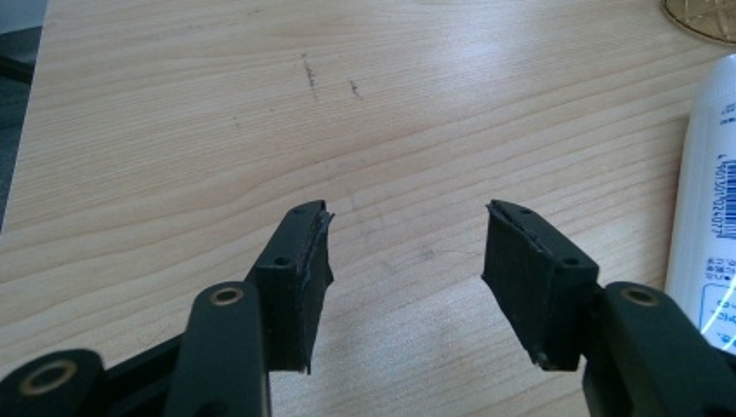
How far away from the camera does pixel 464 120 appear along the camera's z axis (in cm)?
18.8

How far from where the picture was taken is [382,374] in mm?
127

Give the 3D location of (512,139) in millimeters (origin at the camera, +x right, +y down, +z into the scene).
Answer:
(69, -33, 180)

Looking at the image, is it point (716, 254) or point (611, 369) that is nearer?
point (611, 369)

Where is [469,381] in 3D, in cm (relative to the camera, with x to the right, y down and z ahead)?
(3.4, 5.7, 12.5)

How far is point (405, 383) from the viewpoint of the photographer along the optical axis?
126 millimetres

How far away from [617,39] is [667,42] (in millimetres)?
27

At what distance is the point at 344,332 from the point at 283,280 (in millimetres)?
68

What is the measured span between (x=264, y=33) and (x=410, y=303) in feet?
0.613

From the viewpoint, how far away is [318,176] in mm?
173

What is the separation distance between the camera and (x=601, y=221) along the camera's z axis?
0.155 m

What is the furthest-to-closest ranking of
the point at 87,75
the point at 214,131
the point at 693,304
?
1. the point at 87,75
2. the point at 214,131
3. the point at 693,304

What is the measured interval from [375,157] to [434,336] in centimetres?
8.4

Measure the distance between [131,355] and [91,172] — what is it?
9.6 centimetres

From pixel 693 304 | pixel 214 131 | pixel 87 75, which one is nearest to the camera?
pixel 693 304

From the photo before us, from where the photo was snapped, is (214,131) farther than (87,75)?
No

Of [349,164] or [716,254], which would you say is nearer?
[716,254]

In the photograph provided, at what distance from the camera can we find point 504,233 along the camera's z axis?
89 millimetres

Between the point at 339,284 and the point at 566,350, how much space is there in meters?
0.087

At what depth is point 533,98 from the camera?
7.67 inches

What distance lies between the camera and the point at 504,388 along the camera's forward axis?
0.124m

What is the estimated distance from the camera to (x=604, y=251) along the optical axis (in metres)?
0.148

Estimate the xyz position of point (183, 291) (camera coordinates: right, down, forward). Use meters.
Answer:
(-0.072, 0.032, 0.146)
